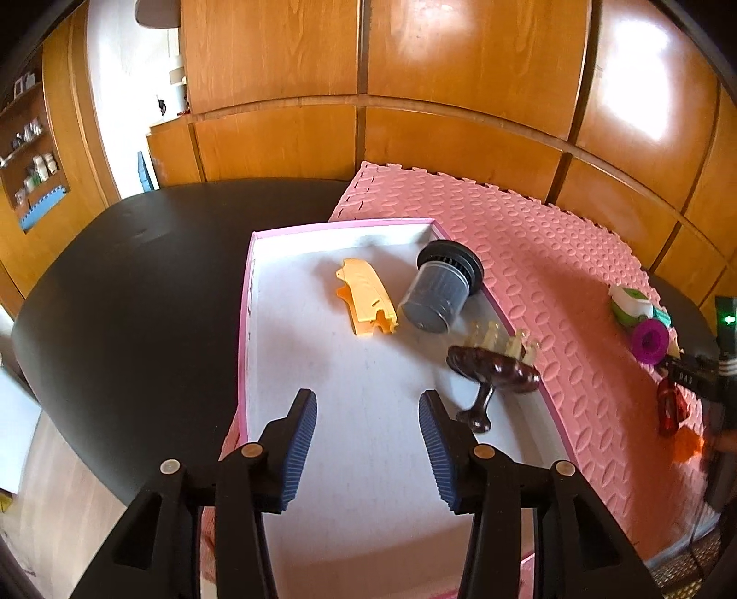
[request] Could you estimate how far the black table at [138, 286] is from the camera in centimeters?
[reply] 29.5
[request] Range to the dark brown brush at [495, 369] in centimeters?
[reply] 14.2
[request] Estimate the true distance between the pink-rimmed white tray at [245, 323] and pixel [179, 197]. Report lengths in centimeters.
[reply] 51.1
[request] Compute the depth of pixel [323, 224] in camera coordinates. Report lengths in centimeters.
[reply] 25.8
[request] Assess if pixel [435, 436] is at a larger distance from the camera than the pink-rimmed white tray at [245, 323]. Answer yes or no.
[reply] No.
[request] Does the grey ribbed filter cup at [438, 288] or pixel [179, 197] sit farther from the camera?
[reply] pixel [179, 197]
[request] how far the dark brown brush at [495, 369] from the black table at [138, 286]
Report lengths in centimeters.
[reply] 42.0
[request] Can you see whether pixel [356, 152] or pixel [159, 340] is farther from the camera?
[reply] pixel [356, 152]
